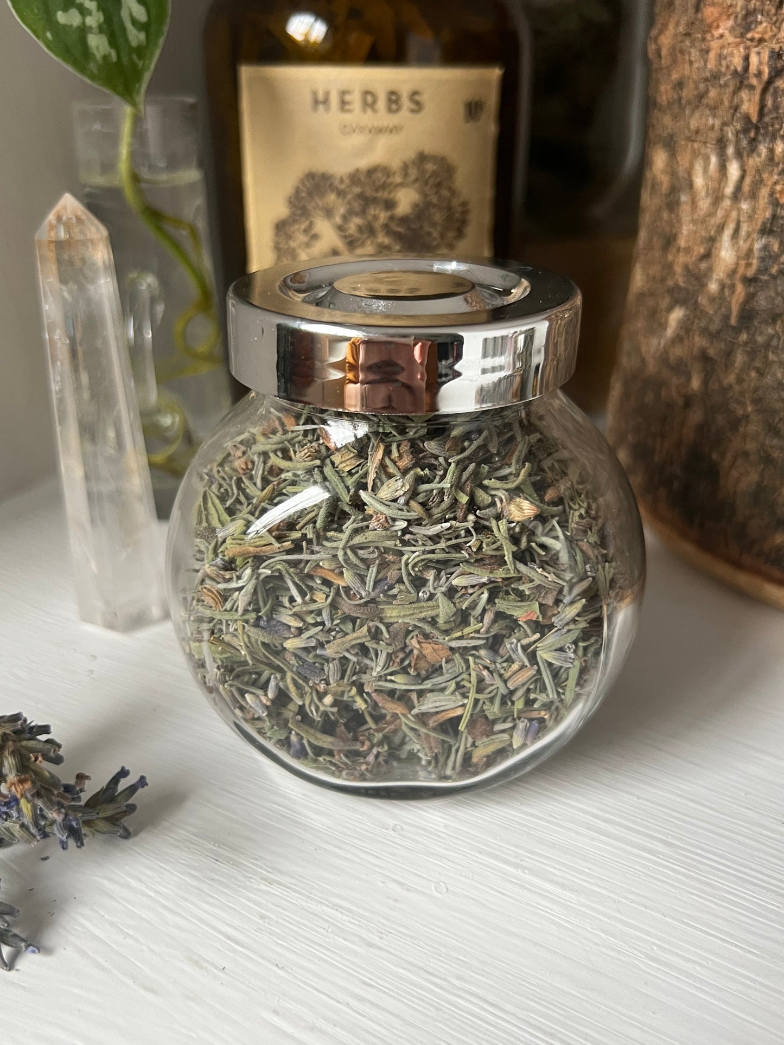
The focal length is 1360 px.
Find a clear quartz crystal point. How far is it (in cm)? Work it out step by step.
Position in the image: (99, 425)
Endpoints: (67, 193), (127, 629)
Size in pixels = √((127 − 67)² + (629 − 193)²) = 440 px
Actual size ≈ 8.2 cm
Distance = focal length × actual size / size in pixels = 1360 × 8.2 / 440 = 25.3 cm
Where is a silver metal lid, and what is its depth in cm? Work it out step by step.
Position in the image: (403, 332)
Endpoints: (231, 332), (576, 332)
Size in pixels = 576 − 231 = 345 px
Actual size ≈ 5.0 cm
Distance = focal length × actual size / size in pixels = 1360 × 5.0 / 345 = 19.7 cm
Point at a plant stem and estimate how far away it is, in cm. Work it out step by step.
Position in the image: (180, 254)
Endpoints: (126, 110), (214, 365)
Size in pixels = √((214 − 126)² + (365 − 110)²) = 270 px
Actual size ≈ 5.5 cm
Distance = focal length × actual size / size in pixels = 1360 × 5.5 / 270 = 27.7 cm
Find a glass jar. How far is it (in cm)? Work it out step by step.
Position in the image: (407, 527)
Endpoints: (402, 259), (411, 794)
Size in pixels = √((411 − 402)² + (794 − 259)²) = 535 px
Actual size ≈ 8.1 cm
Distance = focal length × actual size / size in pixels = 1360 × 8.1 / 535 = 20.6 cm
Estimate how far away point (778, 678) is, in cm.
25.4
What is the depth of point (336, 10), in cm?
26.8
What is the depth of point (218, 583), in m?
0.211
